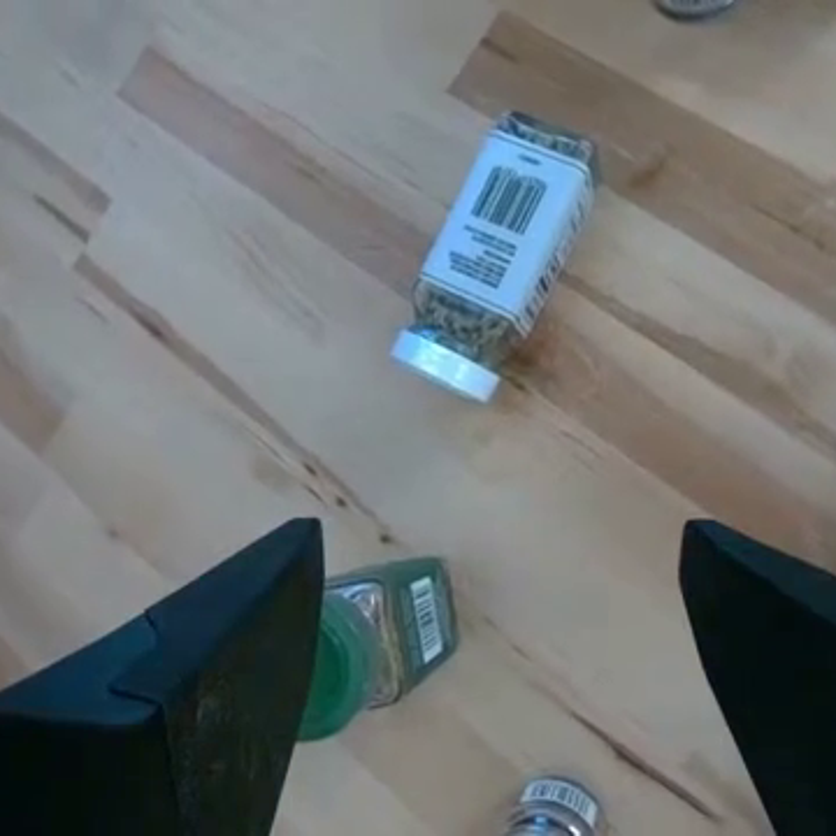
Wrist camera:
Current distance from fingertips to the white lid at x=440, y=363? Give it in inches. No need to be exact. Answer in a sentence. The white lid at x=440, y=363 sits 7 inches from the gripper's fingertips.
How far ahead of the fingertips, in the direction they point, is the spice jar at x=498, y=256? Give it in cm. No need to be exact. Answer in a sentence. Projected onto the approach axis, the distance from the fingertips to the spice jar at x=498, y=256 comes to 19 centimetres.
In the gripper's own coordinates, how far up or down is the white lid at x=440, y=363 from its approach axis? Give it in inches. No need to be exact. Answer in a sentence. The gripper's vertical error to the white lid at x=440, y=363, expressed in its own frame, is 1 inch down.
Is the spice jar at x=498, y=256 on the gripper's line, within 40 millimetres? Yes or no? Yes
